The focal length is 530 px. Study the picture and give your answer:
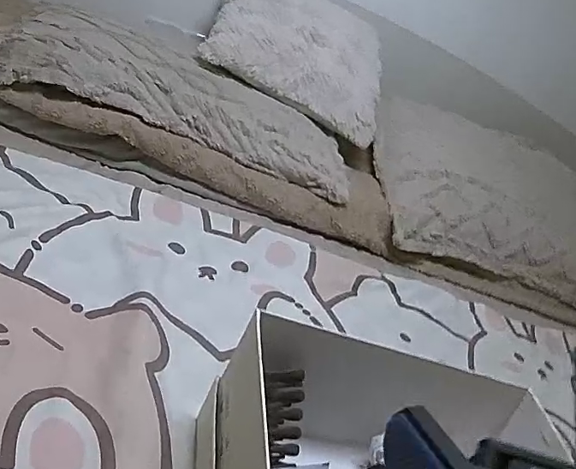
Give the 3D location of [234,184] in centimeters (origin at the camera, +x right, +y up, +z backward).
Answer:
(-8.8, 8.2, -86.4)

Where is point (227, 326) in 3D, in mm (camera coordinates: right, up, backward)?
(-66, -101, -570)

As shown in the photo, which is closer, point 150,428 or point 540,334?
point 150,428

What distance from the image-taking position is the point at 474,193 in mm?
1051

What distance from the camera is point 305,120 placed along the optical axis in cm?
101.6

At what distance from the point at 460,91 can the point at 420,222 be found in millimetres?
559

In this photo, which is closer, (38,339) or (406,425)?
(406,425)

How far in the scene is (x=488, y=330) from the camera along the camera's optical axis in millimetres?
876

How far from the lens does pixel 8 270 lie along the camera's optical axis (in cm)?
47.3

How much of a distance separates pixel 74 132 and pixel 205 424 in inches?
22.42

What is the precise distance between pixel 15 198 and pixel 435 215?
2.452 ft

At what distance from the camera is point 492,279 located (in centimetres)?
104.2

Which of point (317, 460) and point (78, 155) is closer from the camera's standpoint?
point (317, 460)

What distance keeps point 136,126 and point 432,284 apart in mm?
585

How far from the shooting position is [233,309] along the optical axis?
0.602 m

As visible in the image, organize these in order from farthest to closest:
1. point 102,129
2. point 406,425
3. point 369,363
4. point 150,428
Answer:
point 102,129 → point 369,363 → point 150,428 → point 406,425

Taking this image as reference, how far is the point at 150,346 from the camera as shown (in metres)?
0.480

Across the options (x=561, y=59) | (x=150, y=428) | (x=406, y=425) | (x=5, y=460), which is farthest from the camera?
(x=561, y=59)

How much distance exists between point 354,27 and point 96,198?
0.732 metres

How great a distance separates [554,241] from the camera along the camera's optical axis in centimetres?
110.8

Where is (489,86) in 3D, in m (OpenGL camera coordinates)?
(0.579, 0.406, -1.355)

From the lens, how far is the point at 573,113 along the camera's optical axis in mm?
1428

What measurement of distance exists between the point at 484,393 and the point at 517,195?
76.9 centimetres
